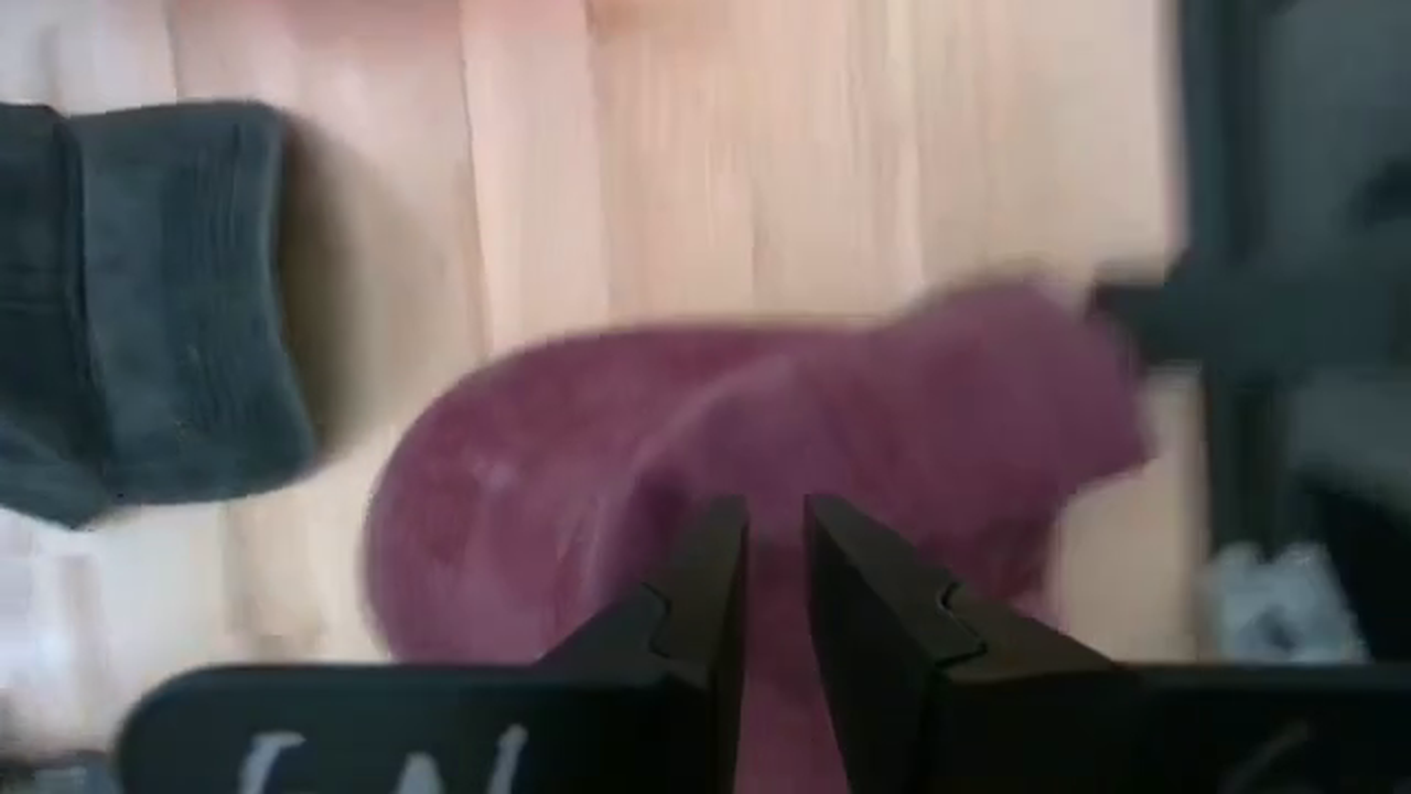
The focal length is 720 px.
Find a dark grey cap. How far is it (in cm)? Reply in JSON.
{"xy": [144, 331], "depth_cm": 23.9}
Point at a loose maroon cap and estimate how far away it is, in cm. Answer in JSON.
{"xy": [728, 444], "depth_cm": 16.3}
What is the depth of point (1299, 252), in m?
0.178
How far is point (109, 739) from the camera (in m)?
0.308
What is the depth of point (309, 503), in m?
0.272
